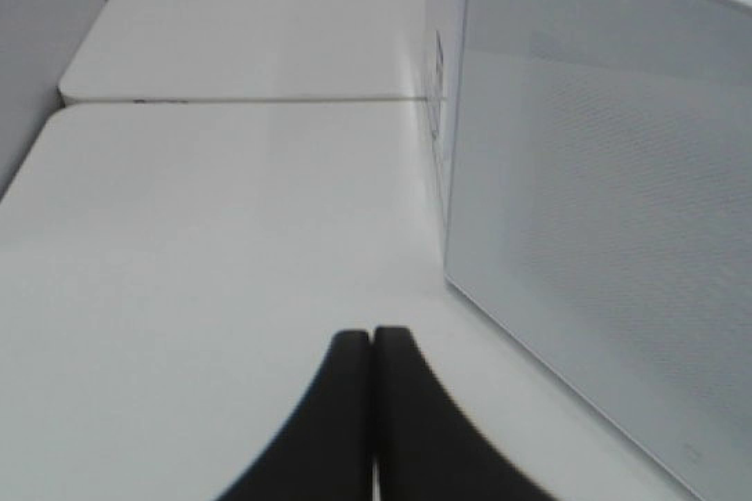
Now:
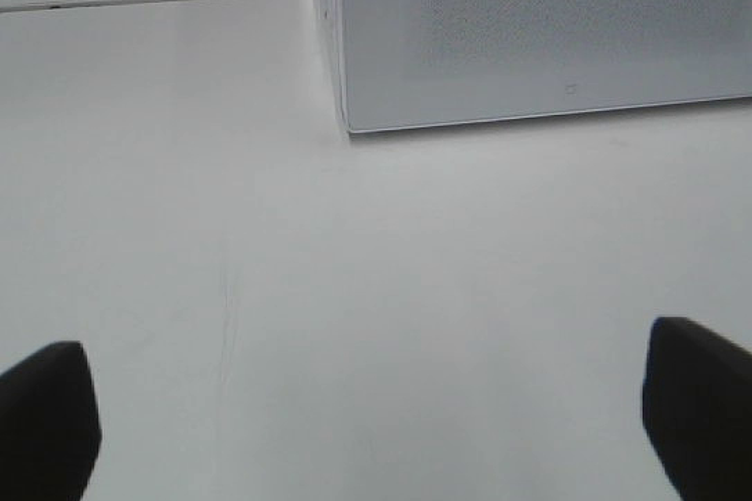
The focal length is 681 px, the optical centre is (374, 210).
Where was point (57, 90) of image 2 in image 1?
[130, 199]
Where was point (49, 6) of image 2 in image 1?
[134, 99]
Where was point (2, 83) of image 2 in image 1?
[72, 185]
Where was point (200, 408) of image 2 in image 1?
out of view
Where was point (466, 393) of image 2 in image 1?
out of view
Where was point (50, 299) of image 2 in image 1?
[87, 478]
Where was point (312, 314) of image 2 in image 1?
out of view
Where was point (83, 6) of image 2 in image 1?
[170, 101]
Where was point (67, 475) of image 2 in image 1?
on the gripper
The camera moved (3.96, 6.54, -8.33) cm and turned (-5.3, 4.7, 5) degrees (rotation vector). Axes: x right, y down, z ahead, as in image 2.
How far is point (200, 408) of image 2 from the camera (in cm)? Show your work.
In image 1: out of view, so can't triangulate
Estimated depth ≈ 40.1 cm
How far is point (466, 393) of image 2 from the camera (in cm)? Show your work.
In image 1: out of view, so can't triangulate
Estimated depth ≈ 40.3 cm
